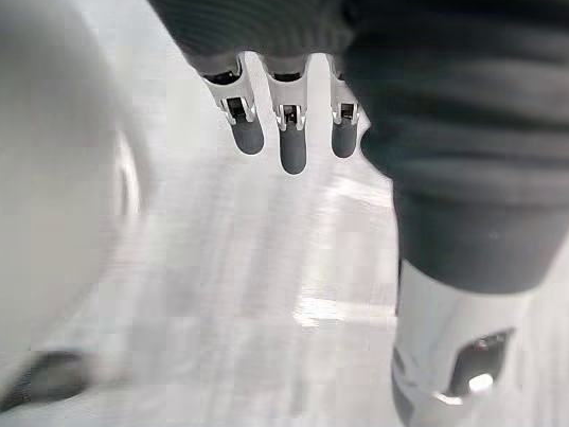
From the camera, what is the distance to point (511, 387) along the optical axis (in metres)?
0.899

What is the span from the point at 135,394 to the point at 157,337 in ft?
0.269

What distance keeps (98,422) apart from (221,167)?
1.350 ft

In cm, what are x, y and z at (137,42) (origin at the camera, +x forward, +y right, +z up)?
(51.5, -22.9, 26.8)

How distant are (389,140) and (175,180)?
0.514 m

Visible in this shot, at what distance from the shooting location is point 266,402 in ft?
1.903

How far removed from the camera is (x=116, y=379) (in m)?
0.484

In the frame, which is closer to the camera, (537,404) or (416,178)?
(416,178)

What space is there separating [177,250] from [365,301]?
40.0 cm

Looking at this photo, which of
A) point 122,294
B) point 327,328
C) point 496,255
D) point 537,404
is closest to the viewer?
point 496,255

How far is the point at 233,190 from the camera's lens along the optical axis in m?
0.573

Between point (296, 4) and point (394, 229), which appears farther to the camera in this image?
point (394, 229)

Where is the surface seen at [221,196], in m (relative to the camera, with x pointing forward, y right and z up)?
(0.564, -0.107, 0.030)

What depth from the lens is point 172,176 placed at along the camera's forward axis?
531 millimetres

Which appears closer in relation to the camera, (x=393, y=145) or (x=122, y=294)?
(x=393, y=145)

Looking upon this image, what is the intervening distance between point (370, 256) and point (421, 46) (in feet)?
2.223

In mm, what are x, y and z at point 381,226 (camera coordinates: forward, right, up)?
(715, 225, -28)

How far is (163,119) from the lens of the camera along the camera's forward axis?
1.736ft

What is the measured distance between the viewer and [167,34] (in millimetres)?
537

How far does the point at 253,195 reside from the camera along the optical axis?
0.589 m

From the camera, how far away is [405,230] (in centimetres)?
6.3

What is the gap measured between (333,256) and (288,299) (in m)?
0.126

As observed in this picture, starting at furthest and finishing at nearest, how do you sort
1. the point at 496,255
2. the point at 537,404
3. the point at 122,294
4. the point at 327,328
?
1. the point at 537,404
2. the point at 327,328
3. the point at 122,294
4. the point at 496,255
